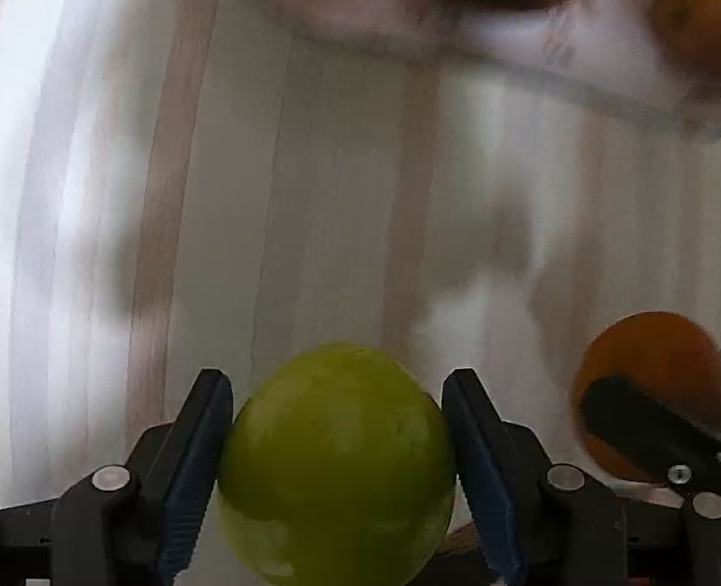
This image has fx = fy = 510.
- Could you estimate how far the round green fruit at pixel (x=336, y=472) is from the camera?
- Around 3.5 inches.
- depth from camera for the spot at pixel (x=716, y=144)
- Around 8.5 inches.
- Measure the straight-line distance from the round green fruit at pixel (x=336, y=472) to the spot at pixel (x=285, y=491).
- Around 0.4 inches.
